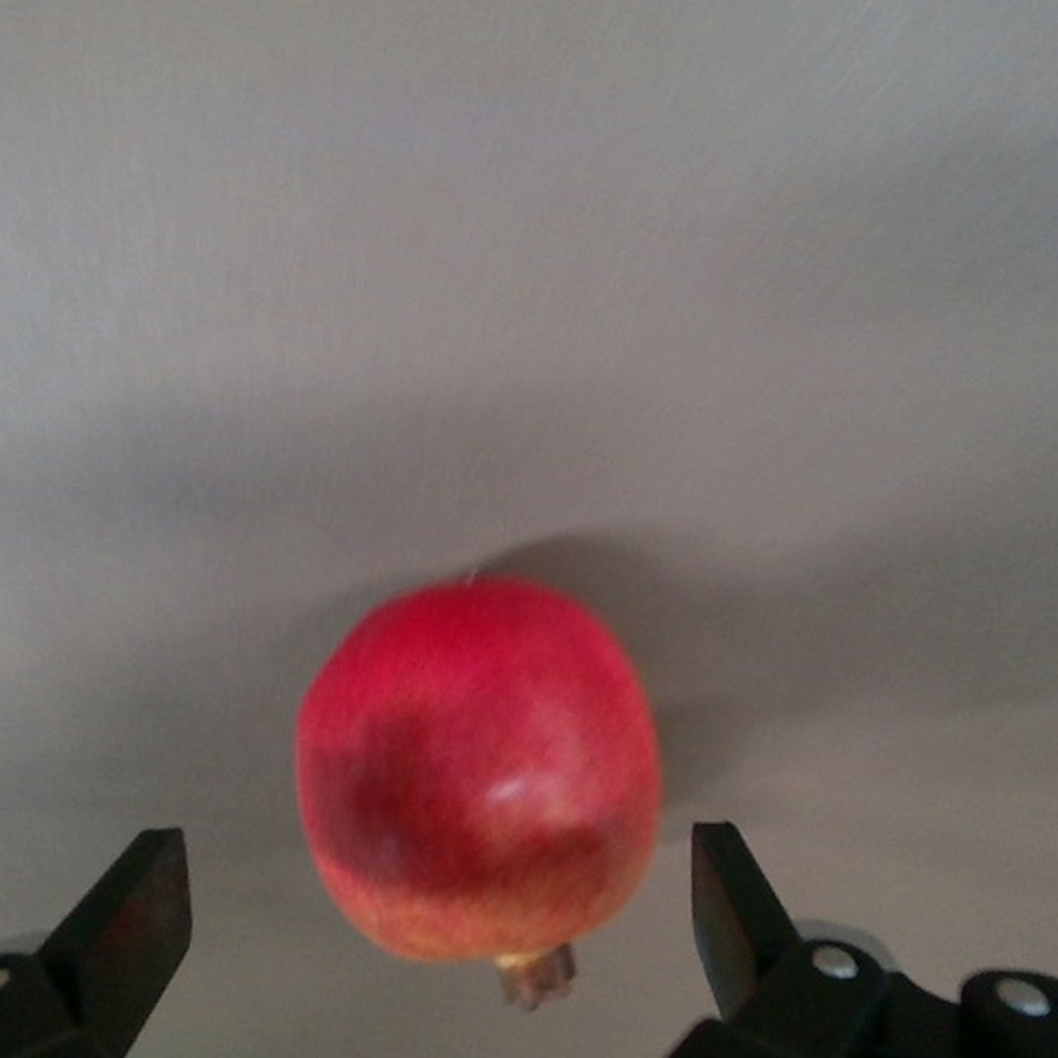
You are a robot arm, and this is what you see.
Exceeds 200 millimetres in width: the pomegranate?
no
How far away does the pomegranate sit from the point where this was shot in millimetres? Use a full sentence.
By my estimate, the pomegranate is 160 millimetres from the camera.
